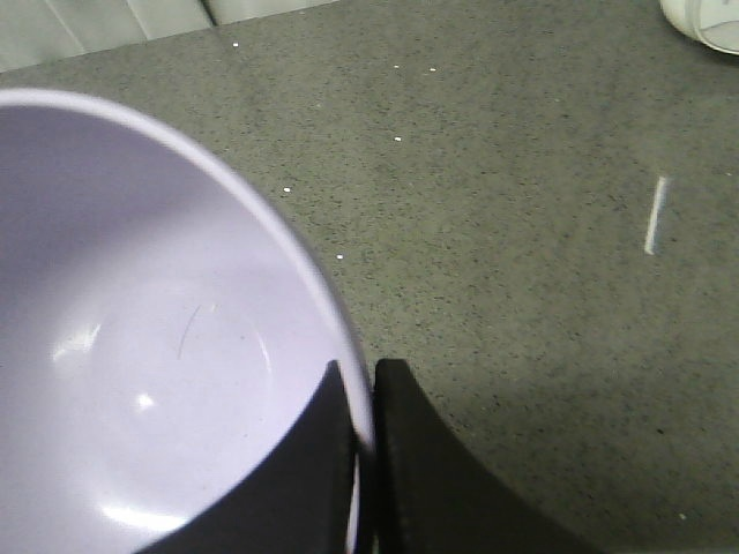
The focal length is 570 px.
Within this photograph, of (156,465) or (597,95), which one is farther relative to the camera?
(597,95)

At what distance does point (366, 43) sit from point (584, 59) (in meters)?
0.242

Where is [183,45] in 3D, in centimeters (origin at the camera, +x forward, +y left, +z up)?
(75.2, 24.1, 28.1)

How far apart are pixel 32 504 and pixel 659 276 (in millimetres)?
408

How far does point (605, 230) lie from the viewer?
456 millimetres

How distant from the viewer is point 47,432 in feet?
0.529

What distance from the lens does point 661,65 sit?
541 millimetres

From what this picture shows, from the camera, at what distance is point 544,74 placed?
57.1cm

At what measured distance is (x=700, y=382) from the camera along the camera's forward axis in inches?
14.81

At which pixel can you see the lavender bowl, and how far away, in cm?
(150, 346), 16.3 cm

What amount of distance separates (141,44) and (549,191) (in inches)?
23.16

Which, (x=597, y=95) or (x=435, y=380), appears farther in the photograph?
(x=597, y=95)

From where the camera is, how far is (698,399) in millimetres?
371

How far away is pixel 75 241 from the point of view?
0.154 meters

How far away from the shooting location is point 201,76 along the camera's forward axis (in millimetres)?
704

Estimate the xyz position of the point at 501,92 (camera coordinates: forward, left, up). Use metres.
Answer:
(0.570, -0.131, 0.166)

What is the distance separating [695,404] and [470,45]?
0.423m

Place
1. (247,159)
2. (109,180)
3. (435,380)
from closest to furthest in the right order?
(109,180) < (435,380) < (247,159)
